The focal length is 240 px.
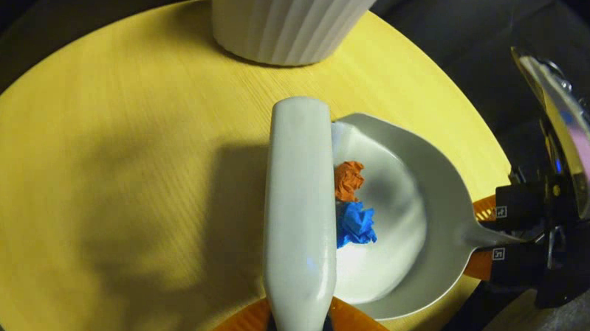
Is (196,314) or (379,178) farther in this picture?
(379,178)

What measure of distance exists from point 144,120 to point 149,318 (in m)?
0.22

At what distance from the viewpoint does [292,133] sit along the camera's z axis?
0.12 meters

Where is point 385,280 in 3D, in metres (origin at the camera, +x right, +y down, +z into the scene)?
(0.090, 0.126, 0.194)

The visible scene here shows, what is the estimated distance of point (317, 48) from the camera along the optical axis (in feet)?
0.81

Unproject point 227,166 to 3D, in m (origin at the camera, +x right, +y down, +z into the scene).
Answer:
(-0.061, 0.001, 0.209)

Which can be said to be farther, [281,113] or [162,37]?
[162,37]

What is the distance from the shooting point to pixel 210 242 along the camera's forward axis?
0.595ft

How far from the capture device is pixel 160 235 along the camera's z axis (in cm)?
17.2

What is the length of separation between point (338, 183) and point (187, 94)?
18.6 centimetres

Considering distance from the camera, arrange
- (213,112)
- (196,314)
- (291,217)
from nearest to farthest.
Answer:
(291,217), (196,314), (213,112)

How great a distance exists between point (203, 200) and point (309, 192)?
4.83 inches

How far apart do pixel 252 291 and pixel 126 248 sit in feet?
0.40

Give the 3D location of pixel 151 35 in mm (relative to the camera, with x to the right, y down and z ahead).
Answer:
(-202, -222, 243)

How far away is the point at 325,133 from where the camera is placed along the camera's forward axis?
12.8cm

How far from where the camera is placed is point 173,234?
6.93 inches

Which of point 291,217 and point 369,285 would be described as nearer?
point 291,217

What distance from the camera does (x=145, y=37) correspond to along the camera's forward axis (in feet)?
0.78

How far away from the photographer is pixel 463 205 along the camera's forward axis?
0.20 m

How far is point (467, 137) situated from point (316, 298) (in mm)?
414

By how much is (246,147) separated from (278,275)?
0.15 m

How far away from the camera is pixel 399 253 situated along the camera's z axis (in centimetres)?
20.9

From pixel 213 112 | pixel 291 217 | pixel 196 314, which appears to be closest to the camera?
pixel 291 217
